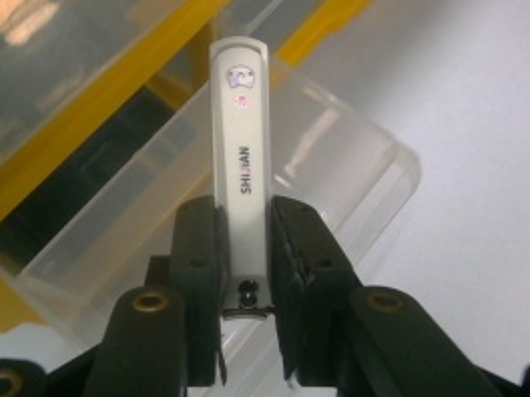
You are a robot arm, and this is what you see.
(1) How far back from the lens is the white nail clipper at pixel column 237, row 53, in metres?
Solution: 0.095 metres
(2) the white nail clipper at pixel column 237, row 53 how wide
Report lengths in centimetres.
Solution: 1.3 centimetres
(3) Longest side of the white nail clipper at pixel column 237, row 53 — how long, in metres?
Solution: 0.063 metres
